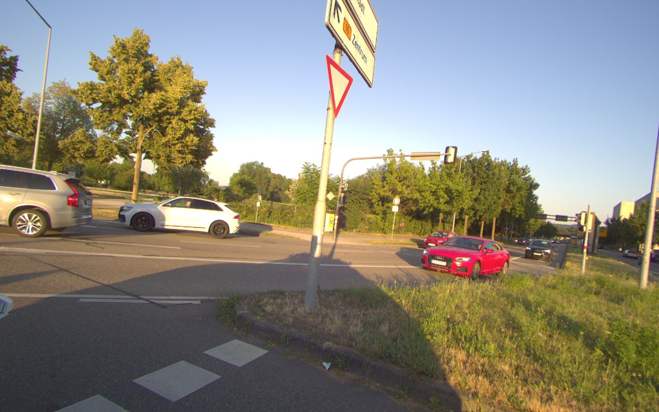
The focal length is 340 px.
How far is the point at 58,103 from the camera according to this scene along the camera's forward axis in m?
28.0

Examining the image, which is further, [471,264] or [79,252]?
[471,264]

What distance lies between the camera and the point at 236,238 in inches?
640

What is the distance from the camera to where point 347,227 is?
33.0 m

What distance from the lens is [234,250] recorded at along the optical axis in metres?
11.9

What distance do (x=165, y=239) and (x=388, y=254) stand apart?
10639 mm

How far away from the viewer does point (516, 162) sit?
55956 mm

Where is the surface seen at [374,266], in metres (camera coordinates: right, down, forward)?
(1.51, 1.73, 11.80)

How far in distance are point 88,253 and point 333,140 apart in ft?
22.1

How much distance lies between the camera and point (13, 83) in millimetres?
19582

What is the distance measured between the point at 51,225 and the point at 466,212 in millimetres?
40277

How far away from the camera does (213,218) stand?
14.9m

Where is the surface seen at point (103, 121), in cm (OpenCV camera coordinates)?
(-1334, -532, 1987)

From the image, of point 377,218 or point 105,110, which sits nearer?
point 105,110

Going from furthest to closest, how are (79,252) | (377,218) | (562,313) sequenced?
(377,218), (79,252), (562,313)

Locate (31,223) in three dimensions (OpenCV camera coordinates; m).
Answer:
(-7.85, 0.22, 8.88)

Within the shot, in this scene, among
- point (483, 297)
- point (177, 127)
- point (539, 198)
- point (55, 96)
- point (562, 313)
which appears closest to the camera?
point (562, 313)

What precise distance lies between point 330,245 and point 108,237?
35.2ft

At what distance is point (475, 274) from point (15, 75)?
93.2ft

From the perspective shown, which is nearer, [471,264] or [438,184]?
[471,264]

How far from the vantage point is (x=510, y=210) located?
5411 centimetres

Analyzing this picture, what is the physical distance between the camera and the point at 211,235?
54.0 ft

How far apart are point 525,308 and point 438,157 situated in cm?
1388
